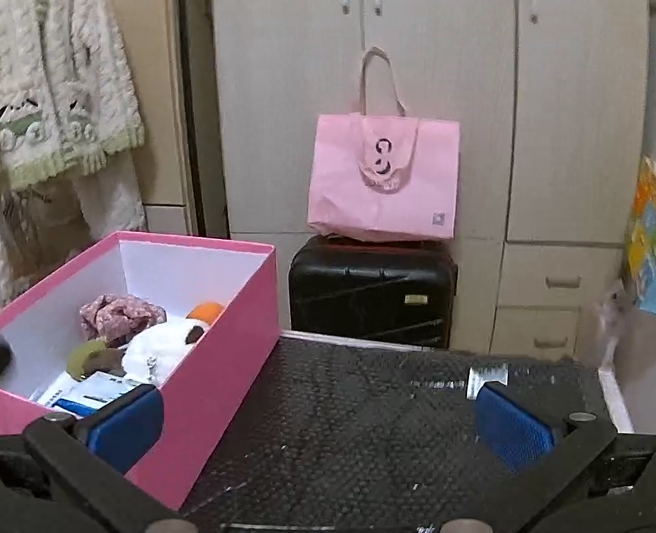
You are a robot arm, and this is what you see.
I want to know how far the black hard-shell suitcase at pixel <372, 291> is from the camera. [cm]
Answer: 102.8
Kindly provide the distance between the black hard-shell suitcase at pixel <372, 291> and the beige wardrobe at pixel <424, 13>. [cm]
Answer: 62.3
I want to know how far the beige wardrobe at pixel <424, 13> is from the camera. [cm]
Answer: 99.0
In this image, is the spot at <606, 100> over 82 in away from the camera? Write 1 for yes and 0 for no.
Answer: 0
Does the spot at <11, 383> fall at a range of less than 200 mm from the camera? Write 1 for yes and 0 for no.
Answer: 0
